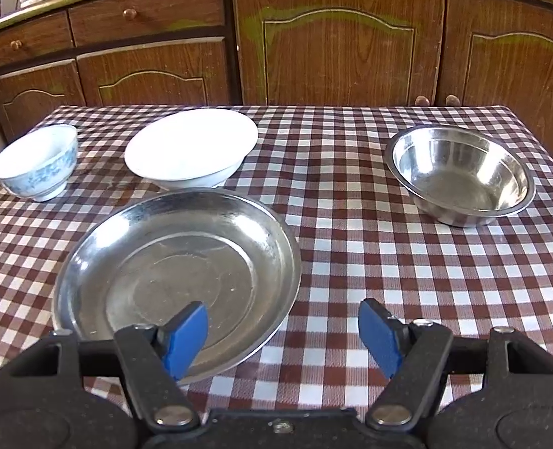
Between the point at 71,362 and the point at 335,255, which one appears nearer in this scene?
the point at 71,362

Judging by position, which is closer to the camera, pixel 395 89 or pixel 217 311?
pixel 217 311

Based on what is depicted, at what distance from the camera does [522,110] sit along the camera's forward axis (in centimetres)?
59.4

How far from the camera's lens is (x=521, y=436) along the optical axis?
0.146ft

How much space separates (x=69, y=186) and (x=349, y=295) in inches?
15.50

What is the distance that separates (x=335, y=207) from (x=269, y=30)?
412 mm

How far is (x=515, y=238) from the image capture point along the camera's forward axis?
0.336 metres

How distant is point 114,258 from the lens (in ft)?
1.115

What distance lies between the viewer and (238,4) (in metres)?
0.595

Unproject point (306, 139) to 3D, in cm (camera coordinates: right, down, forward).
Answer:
(4.2, -11.7, 50.0)

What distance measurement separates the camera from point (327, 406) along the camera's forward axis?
0.231m

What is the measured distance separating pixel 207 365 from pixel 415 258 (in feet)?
0.689

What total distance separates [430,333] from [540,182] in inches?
17.75

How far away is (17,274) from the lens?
337mm

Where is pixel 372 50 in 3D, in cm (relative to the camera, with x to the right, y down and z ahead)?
(17.3, -31.2, 60.3)

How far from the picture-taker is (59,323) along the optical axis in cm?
25.8

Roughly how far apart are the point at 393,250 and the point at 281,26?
47.8 centimetres

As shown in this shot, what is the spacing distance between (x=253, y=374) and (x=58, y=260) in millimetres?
249

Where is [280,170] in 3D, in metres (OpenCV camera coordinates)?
(0.005, -0.066, 0.446)

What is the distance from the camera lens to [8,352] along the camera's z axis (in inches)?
10.43

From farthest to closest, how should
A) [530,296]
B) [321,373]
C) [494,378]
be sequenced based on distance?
[530,296] → [321,373] → [494,378]

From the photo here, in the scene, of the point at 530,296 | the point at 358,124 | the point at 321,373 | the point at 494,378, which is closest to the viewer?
the point at 494,378

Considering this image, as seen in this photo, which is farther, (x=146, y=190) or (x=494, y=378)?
(x=146, y=190)
